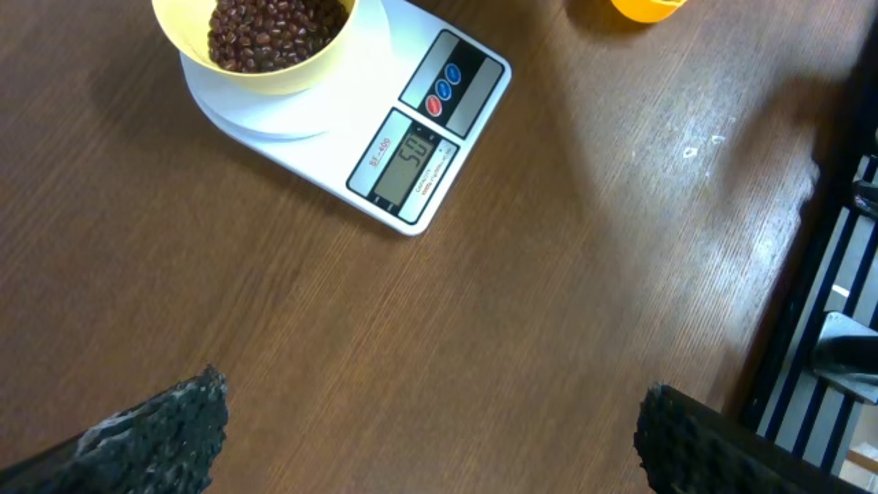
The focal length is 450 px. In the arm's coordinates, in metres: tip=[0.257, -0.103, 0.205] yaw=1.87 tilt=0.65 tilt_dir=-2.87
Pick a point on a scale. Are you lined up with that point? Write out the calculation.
Scale: pixel (376, 132)
Where the gripper would land, going straight down: (431, 356)
Error right in the picture ≈ -0.040 m
Error up in the picture ≈ 0.153 m
Picture right, in the arm's axes = (cos(yaw), sin(yaw)) = (cos(1.87), sin(1.87)) = (-0.295, 0.956)
Picture up, in the arm's axes = (-sin(yaw), cos(yaw)) = (-0.956, -0.295)
Move = error right · picture right + error up · picture up = -0.040 · (-0.295, 0.956) + 0.153 · (-0.956, -0.295) = (-0.134, -0.083) m
Target = tip + move = (0.257, -0.103) + (-0.134, -0.083) = (0.123, -0.186) m
Length of the move = √((-0.134)² + (-0.083)²) = 0.158 m
Lined up (within 0.02 m)? 0.158 ≥ 0.02, so no
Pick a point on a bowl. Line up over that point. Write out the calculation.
Bowl: pixel (291, 77)
Where the gripper would land, going straight down: (431, 356)
Error right in the picture ≈ -0.085 m
Error up in the picture ≈ 0.163 m
Picture right, in the arm's axes = (cos(yaw), sin(yaw)) = (cos(1.87), sin(1.87)) = (-0.295, 0.956)
Picture up, in the arm's axes = (-sin(yaw), cos(yaw)) = (-0.956, -0.295)
Move = error right · picture right + error up · picture up = -0.085 · (-0.295, 0.956) + 0.163 · (-0.956, -0.295) = (-0.131, -0.129) m
Target = tip + move = (0.257, -0.103) + (-0.131, -0.129) = (0.126, -0.232) m
Length of the move = √((-0.131)² + (-0.129)²) = 0.184 m
Lined up to begin with (within 0.02 m)? 0.184 ≥ 0.02, so no
